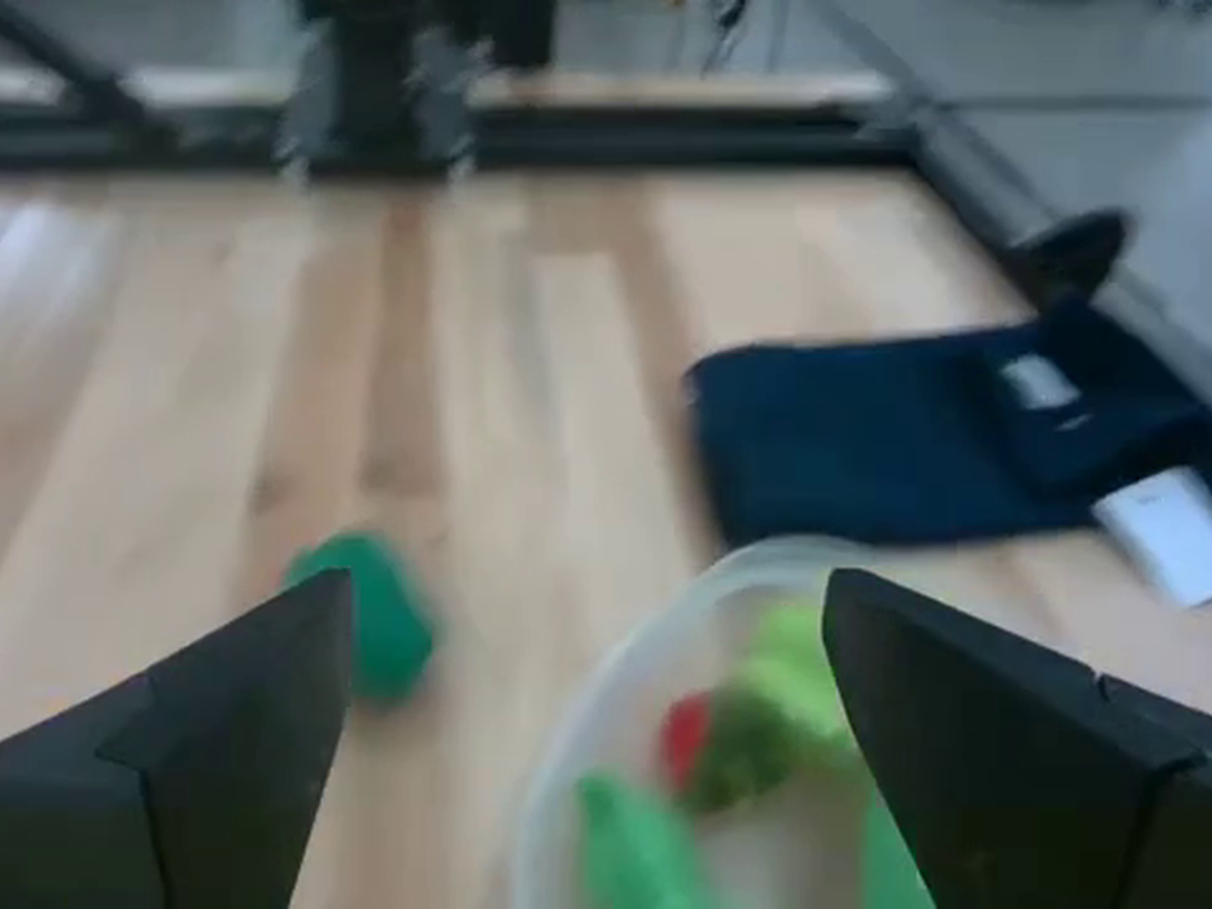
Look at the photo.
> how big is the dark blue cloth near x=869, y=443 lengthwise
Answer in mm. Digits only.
200
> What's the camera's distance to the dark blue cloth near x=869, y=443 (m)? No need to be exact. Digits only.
0.35
